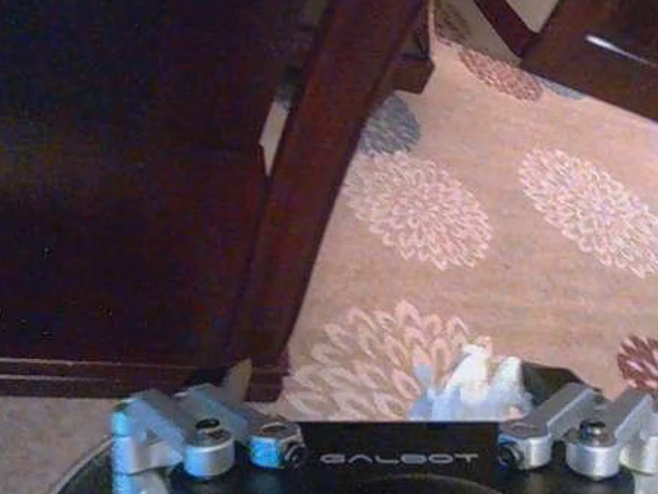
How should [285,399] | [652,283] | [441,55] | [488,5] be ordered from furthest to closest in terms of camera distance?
[488,5] → [441,55] → [652,283] → [285,399]

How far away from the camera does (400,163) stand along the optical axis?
122.6 cm

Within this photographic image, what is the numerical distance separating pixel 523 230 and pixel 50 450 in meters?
0.958

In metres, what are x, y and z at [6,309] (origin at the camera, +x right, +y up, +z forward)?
(-0.369, -0.072, 0.672)

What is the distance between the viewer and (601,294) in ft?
3.756

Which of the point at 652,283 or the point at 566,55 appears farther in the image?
the point at 566,55

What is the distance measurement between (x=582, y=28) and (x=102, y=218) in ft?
5.376

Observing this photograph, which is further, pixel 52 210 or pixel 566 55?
pixel 566 55

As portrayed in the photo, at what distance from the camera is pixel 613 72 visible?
1878 millimetres

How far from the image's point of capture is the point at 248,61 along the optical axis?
2.753 ft

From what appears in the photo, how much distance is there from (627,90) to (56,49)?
1.838 meters

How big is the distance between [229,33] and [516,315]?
669 mm

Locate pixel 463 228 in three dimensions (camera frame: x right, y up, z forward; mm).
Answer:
(271, 37, 1146)

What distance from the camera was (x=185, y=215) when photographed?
841mm

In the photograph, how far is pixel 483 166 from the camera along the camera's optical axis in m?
1.343

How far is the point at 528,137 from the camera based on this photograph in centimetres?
153.4

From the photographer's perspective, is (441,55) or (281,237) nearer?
(281,237)

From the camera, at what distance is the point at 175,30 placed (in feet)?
2.515

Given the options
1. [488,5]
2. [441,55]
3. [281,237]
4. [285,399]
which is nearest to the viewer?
[281,237]

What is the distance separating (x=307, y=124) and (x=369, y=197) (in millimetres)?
601

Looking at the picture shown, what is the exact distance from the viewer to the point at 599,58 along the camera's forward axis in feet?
6.057

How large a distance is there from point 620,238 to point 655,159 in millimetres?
581

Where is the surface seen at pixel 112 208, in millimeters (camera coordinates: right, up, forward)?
(-299, 54, 808)
